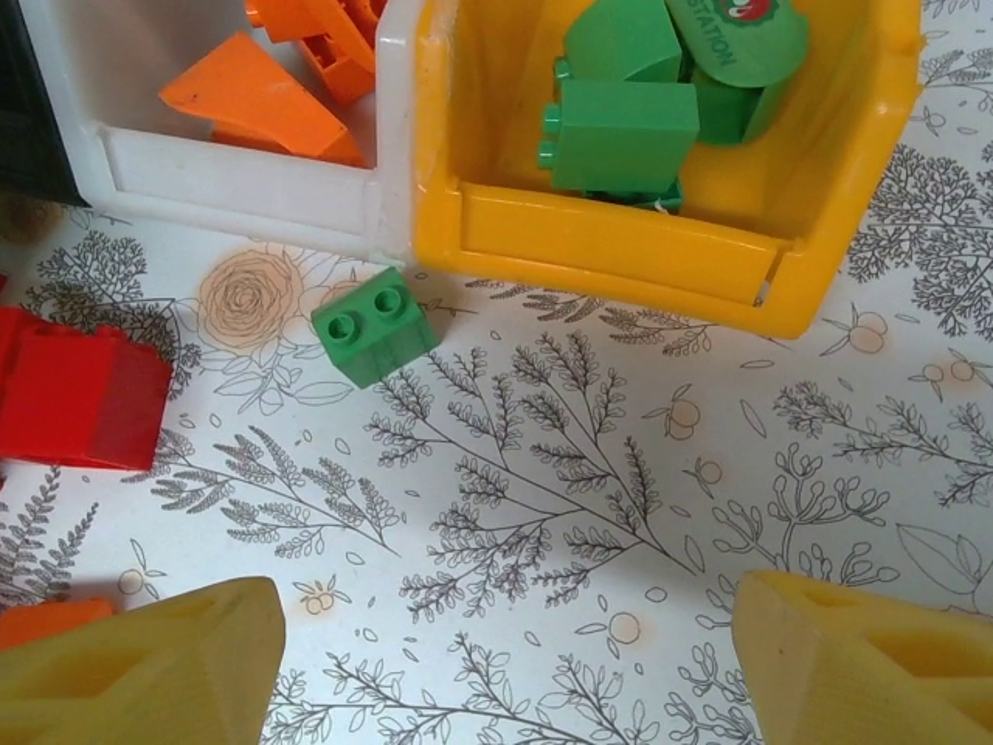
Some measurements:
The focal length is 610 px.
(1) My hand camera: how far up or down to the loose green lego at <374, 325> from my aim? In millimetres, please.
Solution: up 6 mm
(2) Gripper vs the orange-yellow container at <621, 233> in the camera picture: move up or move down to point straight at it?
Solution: up
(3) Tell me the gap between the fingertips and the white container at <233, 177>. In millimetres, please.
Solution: approx. 163 mm
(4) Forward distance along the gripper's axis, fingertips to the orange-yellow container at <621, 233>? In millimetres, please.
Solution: approx. 104 mm
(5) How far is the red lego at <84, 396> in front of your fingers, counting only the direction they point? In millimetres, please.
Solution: approx. 96 mm
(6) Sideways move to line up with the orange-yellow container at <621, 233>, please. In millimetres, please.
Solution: right 34 mm
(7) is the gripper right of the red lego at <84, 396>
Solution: yep
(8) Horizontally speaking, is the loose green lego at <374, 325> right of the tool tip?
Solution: nope
